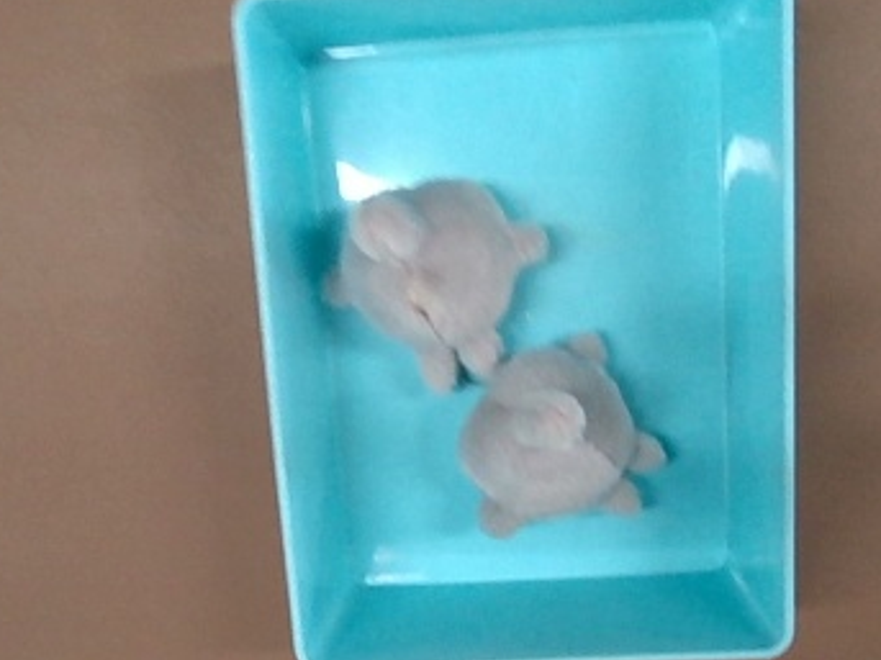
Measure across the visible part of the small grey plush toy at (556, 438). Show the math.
Real size ~ 8.9 cm
Edge pixels: (463, 466), (631, 417)
Size in pixels = sqrt((631 - 463)**2 + (466 - 417)**2) = 175 px
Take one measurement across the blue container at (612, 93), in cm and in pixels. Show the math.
Real size ~ 24.6 cm
Edge pixels: (265, 343), (793, 298)
Size in pixels = sqrt((793 - 265)**2 + (343 - 298)**2) = 530 px
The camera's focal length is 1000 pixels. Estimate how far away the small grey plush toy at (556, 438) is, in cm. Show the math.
Distance from the camera = focal length * real size / size in pixels = 1000 * 8.9 / 175 = 50.9 cm
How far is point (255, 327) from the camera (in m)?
0.56
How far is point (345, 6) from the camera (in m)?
0.46
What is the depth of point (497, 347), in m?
0.52
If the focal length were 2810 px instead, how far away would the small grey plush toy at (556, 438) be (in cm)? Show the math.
Distance from the camera = focal length * real size / size in pixels = 2810 * 8.9 / 175 = 142.9 cm
